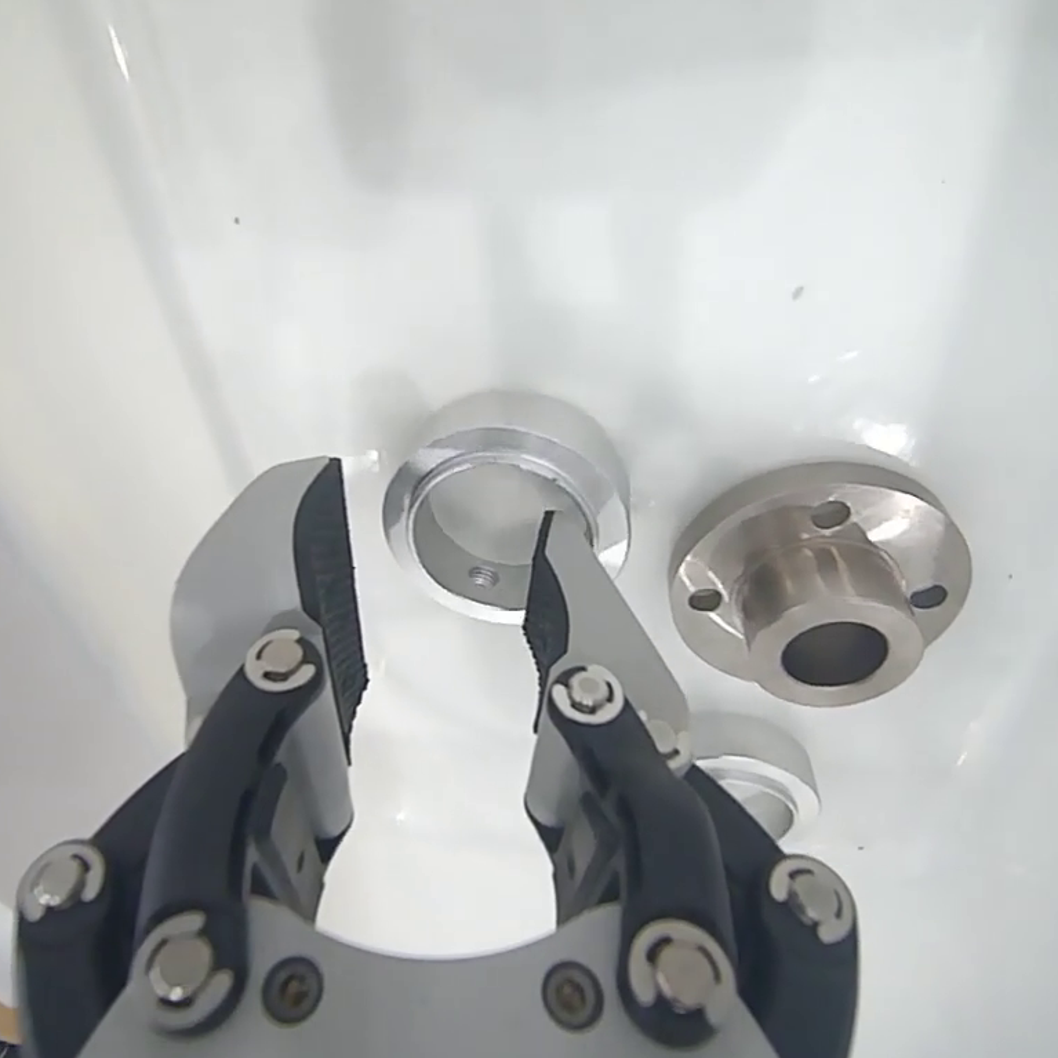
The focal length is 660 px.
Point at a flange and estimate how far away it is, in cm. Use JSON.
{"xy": [820, 586], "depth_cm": 11.5}
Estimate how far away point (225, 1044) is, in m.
0.055
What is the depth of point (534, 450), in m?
0.129
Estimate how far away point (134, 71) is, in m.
0.105
